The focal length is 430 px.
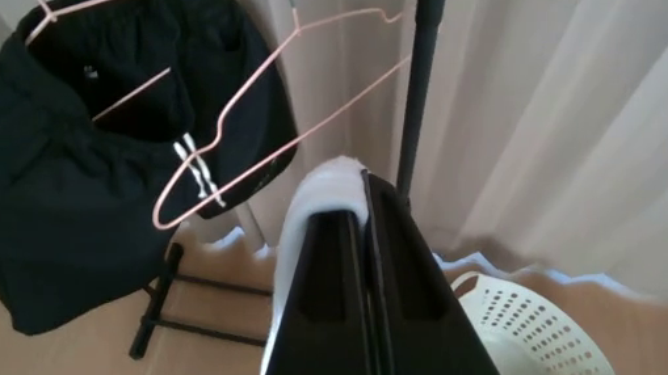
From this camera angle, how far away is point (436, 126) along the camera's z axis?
886 mm

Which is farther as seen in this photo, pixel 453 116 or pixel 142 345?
pixel 142 345

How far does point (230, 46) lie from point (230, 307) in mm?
990

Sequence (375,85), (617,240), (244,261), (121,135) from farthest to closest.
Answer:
(244,261) → (617,240) → (375,85) → (121,135)

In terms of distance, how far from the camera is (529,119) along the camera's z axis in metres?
0.816

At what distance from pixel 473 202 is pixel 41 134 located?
93.0cm

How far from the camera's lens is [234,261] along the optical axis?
4.992ft

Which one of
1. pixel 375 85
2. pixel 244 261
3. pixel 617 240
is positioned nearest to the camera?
pixel 375 85

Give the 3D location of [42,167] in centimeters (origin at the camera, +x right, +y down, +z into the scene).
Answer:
(-37.8, -2.6, 54.0)

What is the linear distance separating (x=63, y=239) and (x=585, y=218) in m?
1.111

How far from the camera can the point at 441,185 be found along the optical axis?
41.94 inches

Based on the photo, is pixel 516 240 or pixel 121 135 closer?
pixel 121 135

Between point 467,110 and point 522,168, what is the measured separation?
0.218m

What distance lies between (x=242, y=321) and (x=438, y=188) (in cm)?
78.9

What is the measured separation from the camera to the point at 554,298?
138.4cm

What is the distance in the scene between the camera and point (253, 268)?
1501 mm

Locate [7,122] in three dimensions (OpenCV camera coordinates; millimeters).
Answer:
(-406, -81, 518)

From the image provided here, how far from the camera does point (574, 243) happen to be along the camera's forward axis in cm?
117.0

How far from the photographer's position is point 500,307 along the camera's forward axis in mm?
1182

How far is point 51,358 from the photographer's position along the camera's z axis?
1.347 meters

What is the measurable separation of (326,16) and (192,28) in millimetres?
216

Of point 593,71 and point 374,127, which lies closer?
point 593,71

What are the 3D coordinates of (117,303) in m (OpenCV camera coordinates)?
(-0.755, 0.405, 1.446)
